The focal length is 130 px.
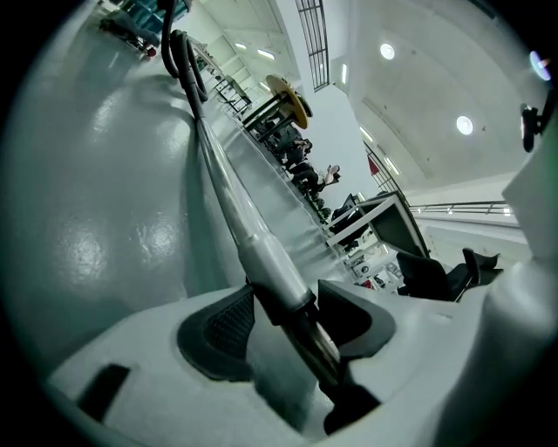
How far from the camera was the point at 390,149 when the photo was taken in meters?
5.61

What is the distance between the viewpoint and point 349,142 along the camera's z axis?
11.420ft

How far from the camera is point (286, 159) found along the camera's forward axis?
2883 mm

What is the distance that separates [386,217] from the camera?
120.8 cm

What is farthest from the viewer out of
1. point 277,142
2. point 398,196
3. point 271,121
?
point 277,142

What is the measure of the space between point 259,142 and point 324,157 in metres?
2.56

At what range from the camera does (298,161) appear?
3053mm

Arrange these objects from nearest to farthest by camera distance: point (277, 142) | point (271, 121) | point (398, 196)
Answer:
point (398, 196)
point (271, 121)
point (277, 142)

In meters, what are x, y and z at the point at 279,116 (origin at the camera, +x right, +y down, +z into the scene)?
(-0.062, -2.169, 2.289)

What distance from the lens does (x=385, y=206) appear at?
892mm

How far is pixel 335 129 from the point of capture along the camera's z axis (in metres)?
3.49

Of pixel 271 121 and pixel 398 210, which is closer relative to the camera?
pixel 398 210

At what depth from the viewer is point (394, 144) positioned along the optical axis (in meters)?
5.07

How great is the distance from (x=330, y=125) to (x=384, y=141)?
4.93 metres

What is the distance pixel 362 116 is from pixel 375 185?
488.2cm

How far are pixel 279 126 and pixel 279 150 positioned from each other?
1.74 metres

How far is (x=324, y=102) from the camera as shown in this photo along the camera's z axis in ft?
11.27

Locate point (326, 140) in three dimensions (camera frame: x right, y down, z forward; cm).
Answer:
(136.0, -250.4, 359.3)

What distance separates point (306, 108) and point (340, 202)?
10.044ft

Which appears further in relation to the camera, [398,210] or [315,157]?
[315,157]

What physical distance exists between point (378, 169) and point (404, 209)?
542.8 cm

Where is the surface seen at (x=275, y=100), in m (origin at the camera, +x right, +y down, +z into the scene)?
(-0.107, -1.763, 1.517)
